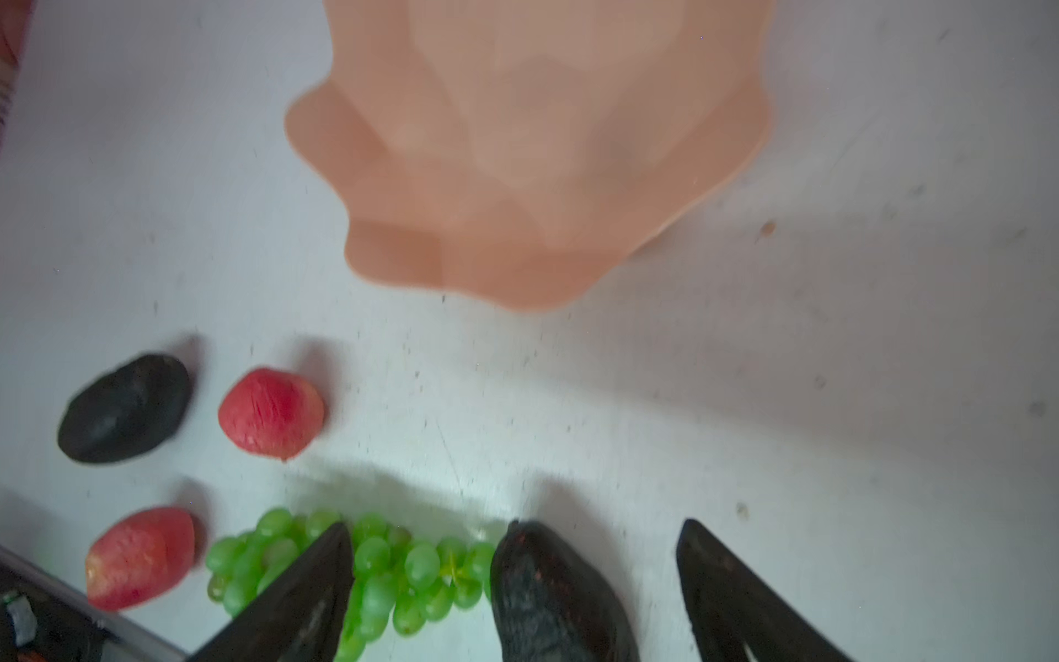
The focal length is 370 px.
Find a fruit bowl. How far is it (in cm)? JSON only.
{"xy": [513, 134], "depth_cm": 23.6}
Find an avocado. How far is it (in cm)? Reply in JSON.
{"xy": [560, 619], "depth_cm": 15.8}
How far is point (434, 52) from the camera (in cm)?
24.4
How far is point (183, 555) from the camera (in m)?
0.263
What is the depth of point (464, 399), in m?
0.233
